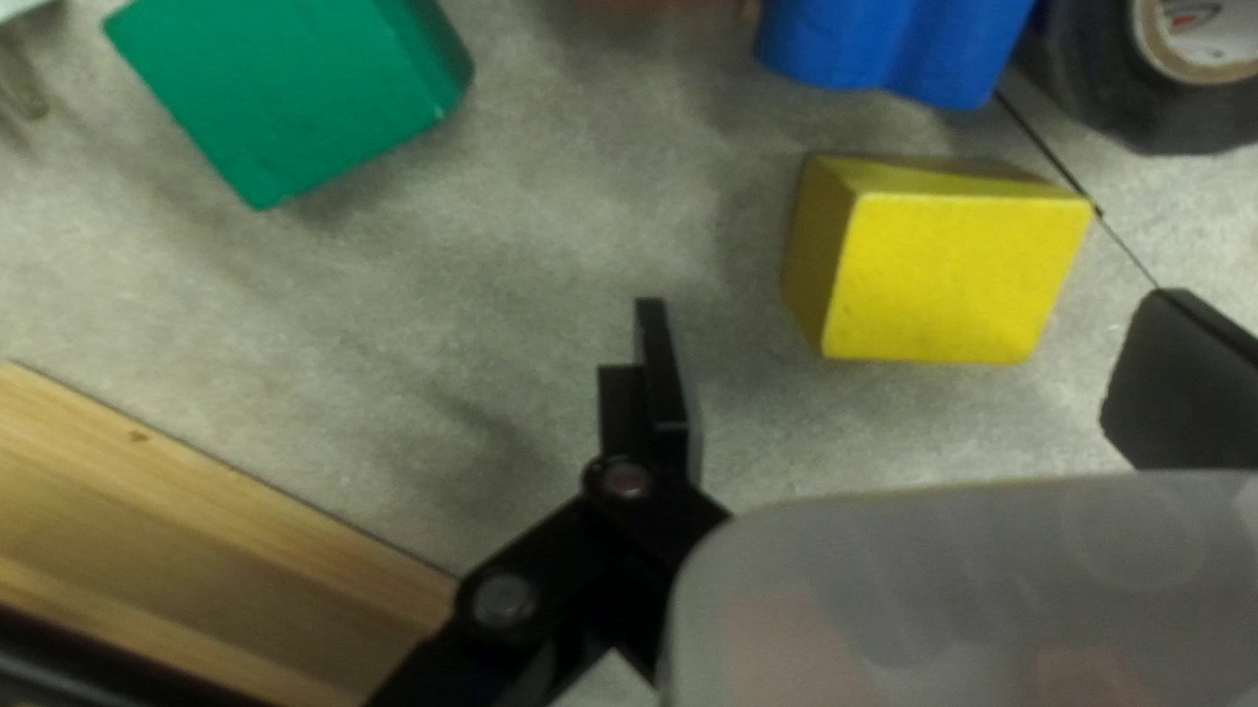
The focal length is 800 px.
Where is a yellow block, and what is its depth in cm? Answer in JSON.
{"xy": [956, 271], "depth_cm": 13.7}
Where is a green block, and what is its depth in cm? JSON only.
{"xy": [284, 56], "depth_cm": 12.0}
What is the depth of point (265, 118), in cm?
12.5
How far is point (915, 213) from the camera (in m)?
0.130
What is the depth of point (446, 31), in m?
0.138
